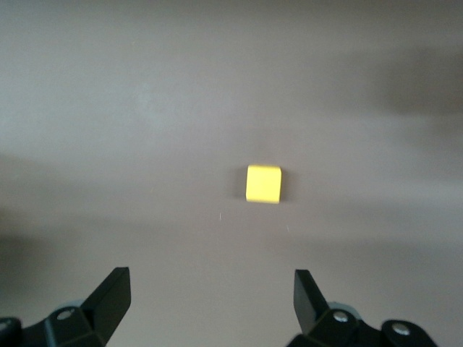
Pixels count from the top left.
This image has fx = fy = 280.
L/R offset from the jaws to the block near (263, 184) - 5.8 cm to the right
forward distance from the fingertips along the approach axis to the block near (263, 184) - 25.0 cm
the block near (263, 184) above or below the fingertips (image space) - above
